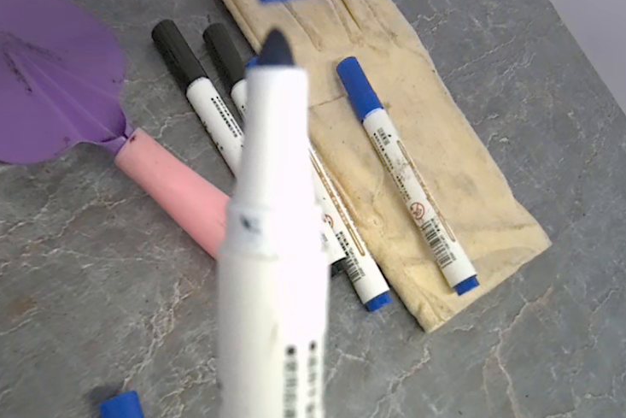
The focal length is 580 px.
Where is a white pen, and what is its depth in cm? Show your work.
Pixel: (450, 255)
Opposite edges: (342, 61), (469, 291)
Apparent size = √((469 − 342)² + (291 − 61)²) = 263 px
True size ≈ 13.6 cm
Depth = focal length × true size / apparent size = 580 × 13.6 / 263 = 30.0 cm
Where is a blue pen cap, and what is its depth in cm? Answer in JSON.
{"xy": [119, 411], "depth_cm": 20.2}
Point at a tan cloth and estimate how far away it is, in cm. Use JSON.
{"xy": [353, 23], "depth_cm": 35.1}
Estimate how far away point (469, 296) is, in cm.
31.1
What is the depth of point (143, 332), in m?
0.23
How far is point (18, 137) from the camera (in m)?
0.22
